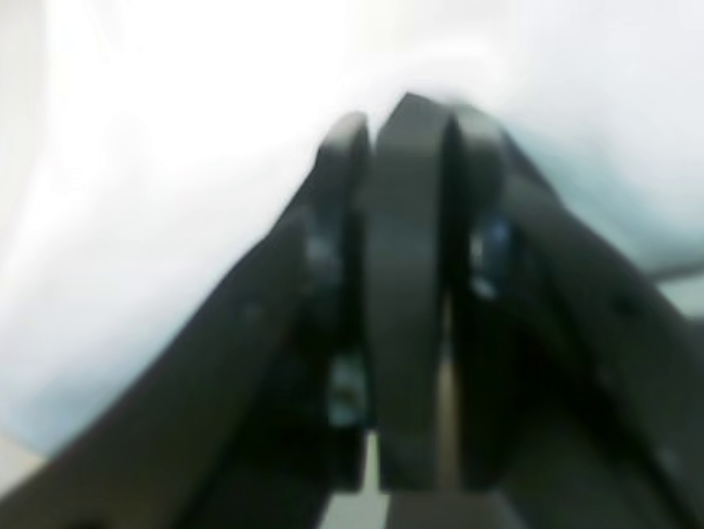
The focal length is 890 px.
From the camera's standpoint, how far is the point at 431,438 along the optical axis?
0.097 m

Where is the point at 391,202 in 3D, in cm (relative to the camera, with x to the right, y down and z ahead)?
(0.5, -0.7, 9.5)

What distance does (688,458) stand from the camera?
0.205 ft

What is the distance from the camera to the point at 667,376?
7.1 cm

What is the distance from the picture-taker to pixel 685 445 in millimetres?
64

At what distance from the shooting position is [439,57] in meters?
0.146

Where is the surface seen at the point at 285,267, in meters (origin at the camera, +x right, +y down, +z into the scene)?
(-0.006, 0.000, 0.092)

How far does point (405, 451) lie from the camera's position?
9.8 centimetres

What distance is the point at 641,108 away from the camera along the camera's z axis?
0.123 m

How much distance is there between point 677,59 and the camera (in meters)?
0.120

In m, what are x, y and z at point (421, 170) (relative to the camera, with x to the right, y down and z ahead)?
(0.008, -0.010, 0.097)

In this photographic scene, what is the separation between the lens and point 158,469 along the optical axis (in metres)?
0.067
